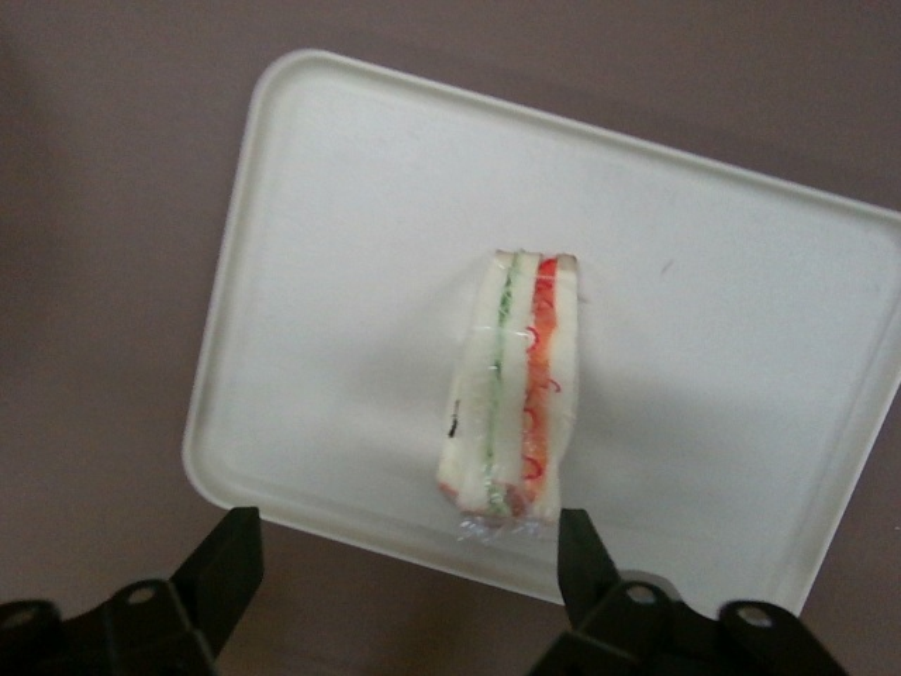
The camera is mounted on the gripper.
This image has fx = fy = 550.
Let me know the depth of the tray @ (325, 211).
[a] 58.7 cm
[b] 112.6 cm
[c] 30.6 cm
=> [c] 30.6 cm
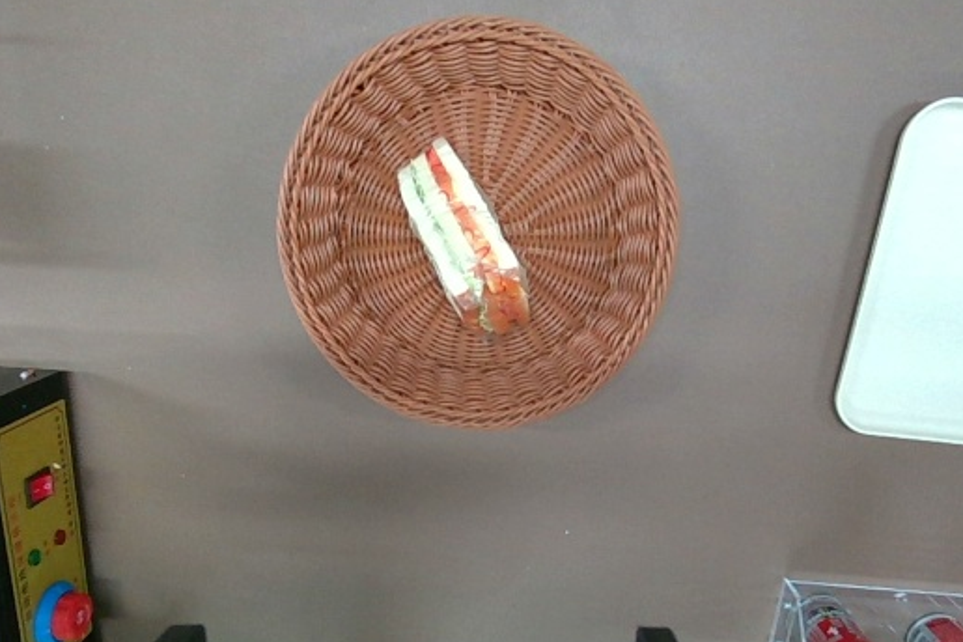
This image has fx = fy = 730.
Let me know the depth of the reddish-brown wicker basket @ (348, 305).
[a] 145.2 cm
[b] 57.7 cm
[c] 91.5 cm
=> [b] 57.7 cm
